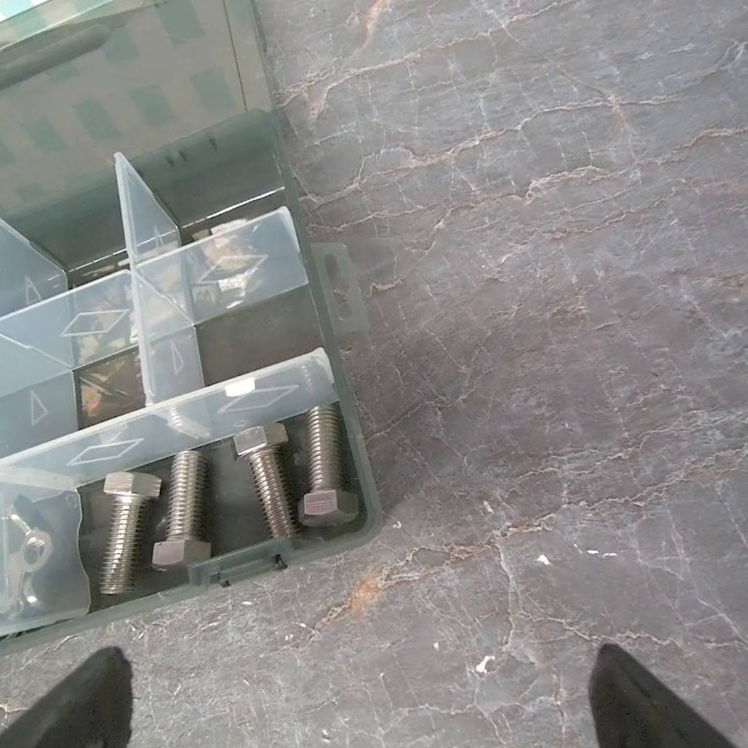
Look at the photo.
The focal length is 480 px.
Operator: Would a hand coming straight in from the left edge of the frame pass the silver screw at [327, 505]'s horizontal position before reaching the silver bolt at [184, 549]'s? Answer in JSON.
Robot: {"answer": "no"}
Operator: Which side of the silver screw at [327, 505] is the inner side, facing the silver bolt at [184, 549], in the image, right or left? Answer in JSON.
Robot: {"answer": "left"}
